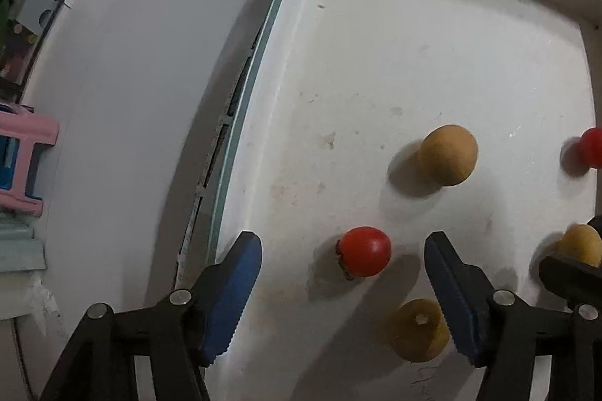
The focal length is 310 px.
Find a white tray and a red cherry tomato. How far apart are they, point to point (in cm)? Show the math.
White tray: pixel (404, 25), depth: about 15.1 cm
Red cherry tomato: pixel (363, 249), depth: about 11.5 cm
Gap across the image: about 10.9 cm
Depth gap = 15.1 - 11.5 = 3.6 cm
Distance = sqrt(gap across the image^2 + depth gap^2) = sqrt(10.9^2 + 3.6^2) = 11.5 cm
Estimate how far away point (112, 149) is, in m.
0.190
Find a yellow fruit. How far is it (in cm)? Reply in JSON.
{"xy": [580, 242], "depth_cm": 10.7}
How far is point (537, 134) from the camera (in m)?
0.138
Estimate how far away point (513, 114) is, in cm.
14.0
